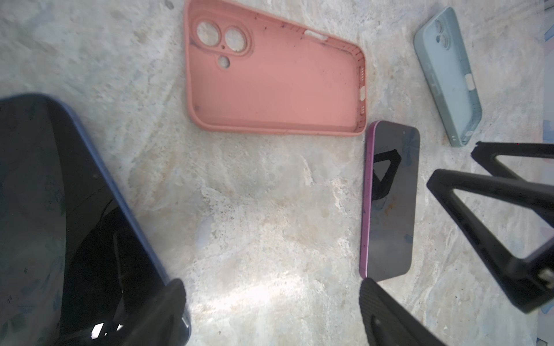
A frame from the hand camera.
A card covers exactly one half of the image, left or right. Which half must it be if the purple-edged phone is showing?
left

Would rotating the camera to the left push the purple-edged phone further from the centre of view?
yes

